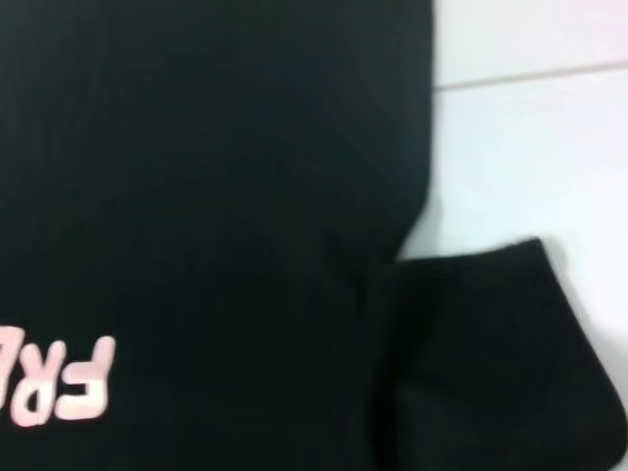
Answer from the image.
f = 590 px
Let me know the depth of point <535, 35>. I need it in metres. Use a full sentence.
=> The distance between the lens and point <535, 35> is 0.338 m.
Q: distance between point <242, 81> and point <200, 229> (metres)? Use a full sentence.
=> The vector from point <242, 81> to point <200, 229> has a length of 0.115 m.
For this photo, is point <508, 76> or point <315, 395> closer to the camera? Use a full sentence.
=> Checking point <508, 76> against point <315, 395>, the one with less depth is point <315, 395>.
Check if point <542, 292> is closer to camera than point <200, 229>. True or false?
=> true
How much distance separates the camera from point <242, 81> (metres)? Use a full sentence.
=> The range from the camera to point <242, 81> is 0.415 m.
how far is point <535, 35> from point <508, 76> in real life
I need it in metres. Use a full sentence.
=> The straight-line distance between point <508, 76> and point <535, 35> is 0.030 m.
how far away is point <542, 292> from point <452, 66>
I need it in metres. Use a full sentence.
=> A straight line from point <452, 66> to point <542, 292> would be 0.151 m long.
